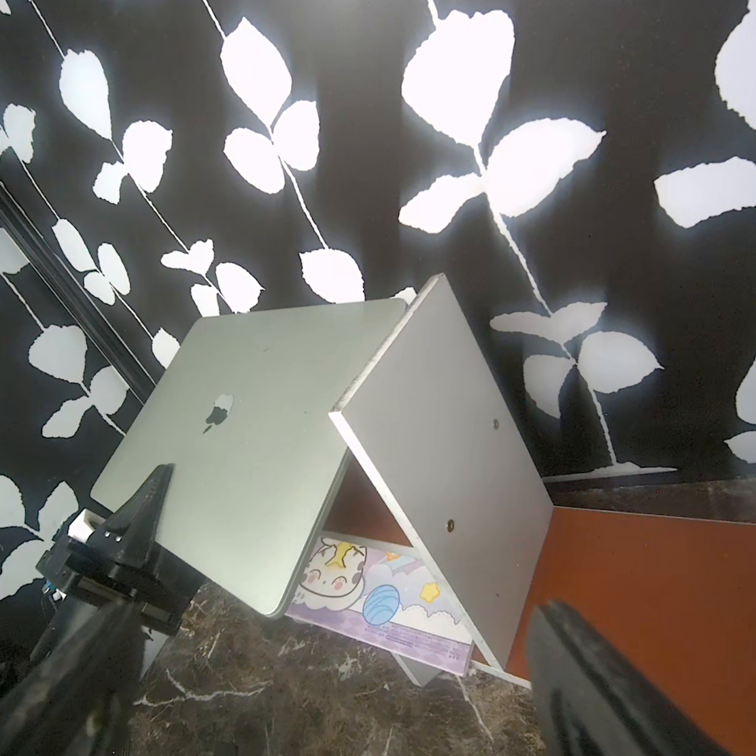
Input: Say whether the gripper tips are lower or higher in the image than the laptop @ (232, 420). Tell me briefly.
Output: In the image, the gripper tips appear lower than the laptop @ (232, 420).
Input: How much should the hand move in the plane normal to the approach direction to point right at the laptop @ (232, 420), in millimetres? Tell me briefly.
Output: Shift 78 millimetres to the left and 112 millimetres down.
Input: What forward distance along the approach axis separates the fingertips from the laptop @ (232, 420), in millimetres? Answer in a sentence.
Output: The remaining forward travel before the fingers are even with the laptop @ (232, 420) is 241 millimetres.
